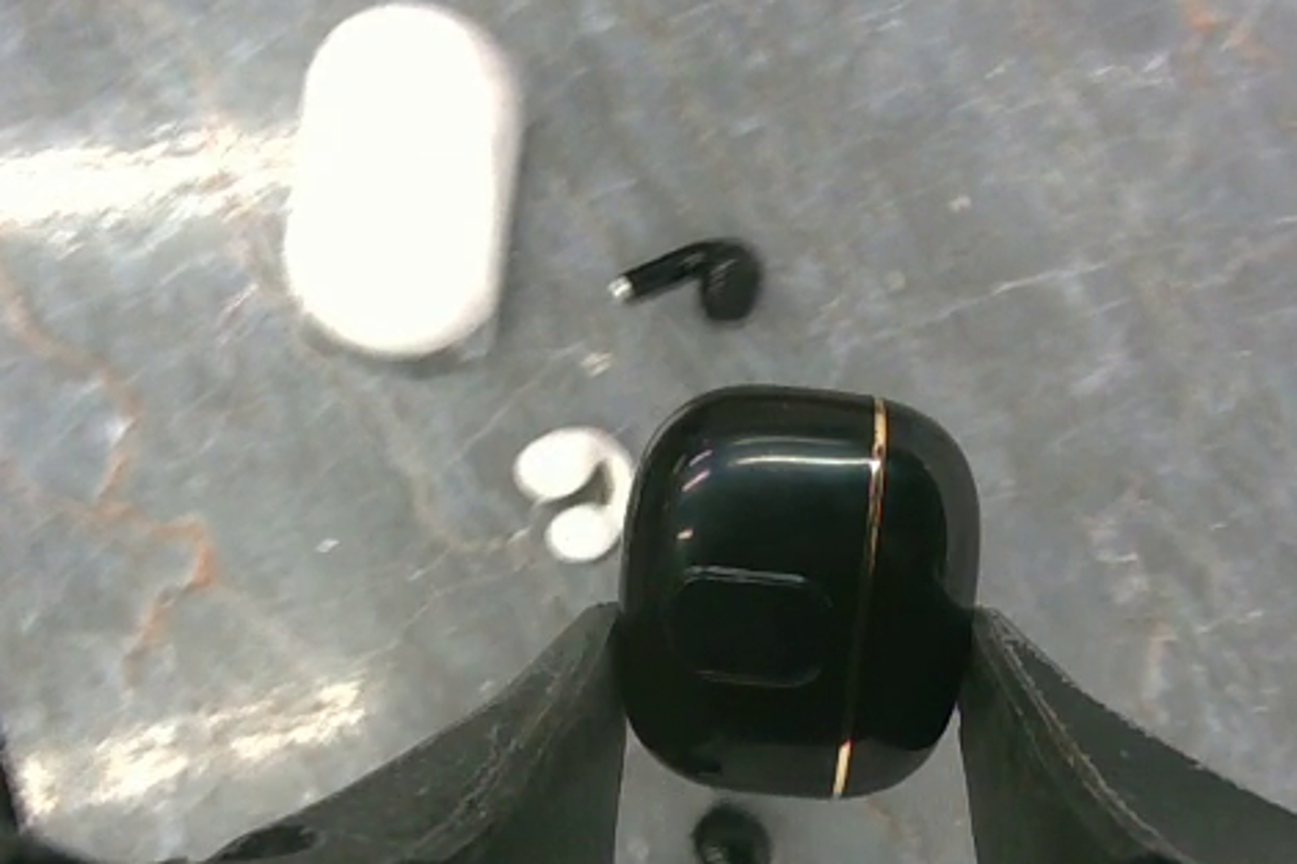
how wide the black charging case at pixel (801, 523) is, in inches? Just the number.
1.7
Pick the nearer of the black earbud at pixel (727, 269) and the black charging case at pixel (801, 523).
black charging case
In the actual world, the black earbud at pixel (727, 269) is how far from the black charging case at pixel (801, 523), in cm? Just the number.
12.0
